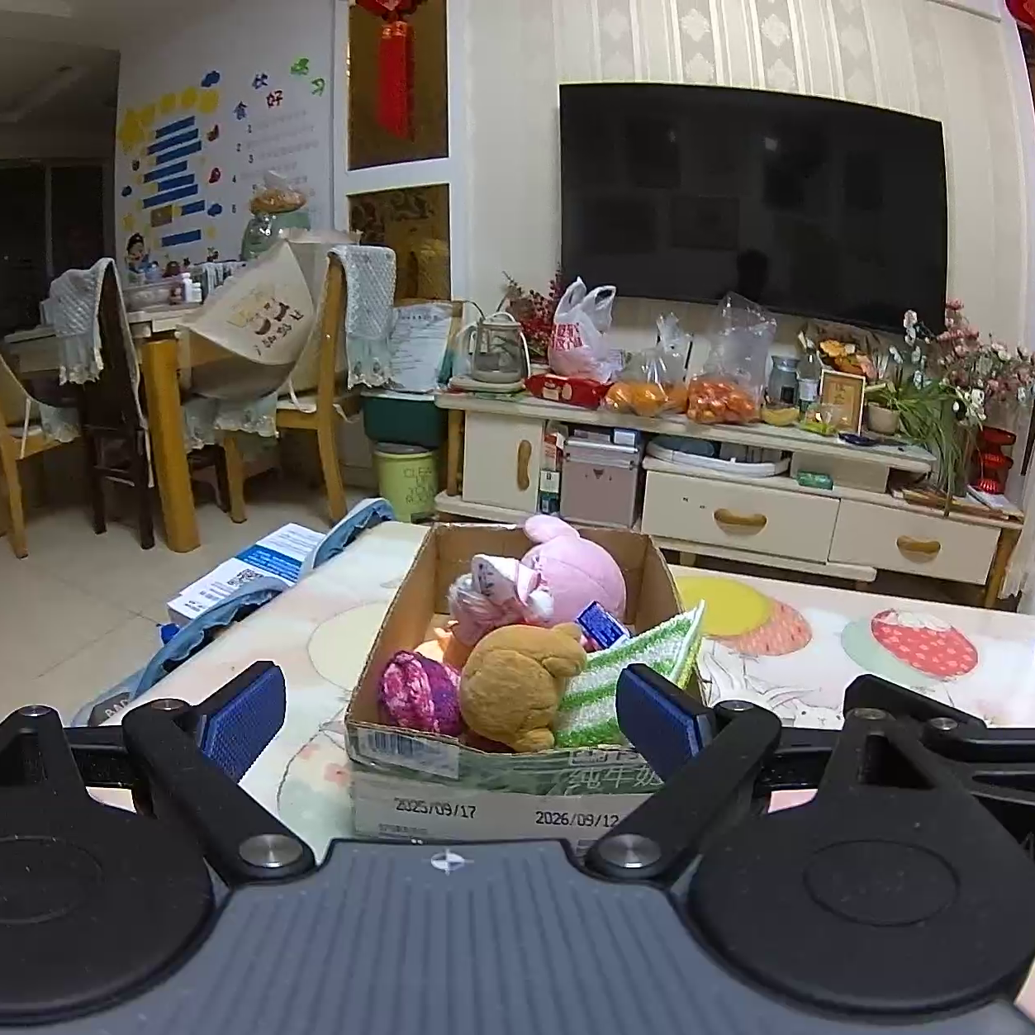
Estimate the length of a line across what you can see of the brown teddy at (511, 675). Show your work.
True size ≈ 6.1 cm
Edge pixels: (467, 658), (563, 695)
Size in pixels = sqrt((563 - 467)^2 + (695 - 658)^2) = 103 px
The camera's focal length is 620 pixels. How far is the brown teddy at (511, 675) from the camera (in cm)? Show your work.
Distance from the camera = focal length * true size / size in pixels = 620 * 6.1 / 103 = 36.7 cm
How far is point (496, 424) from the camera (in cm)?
162.5
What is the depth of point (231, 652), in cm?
51.8
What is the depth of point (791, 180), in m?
1.262
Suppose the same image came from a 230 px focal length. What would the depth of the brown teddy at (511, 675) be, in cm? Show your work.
Distance from the camera = focal length * true size / size in pixels = 230 * 6.1 / 103 = 13.6 cm
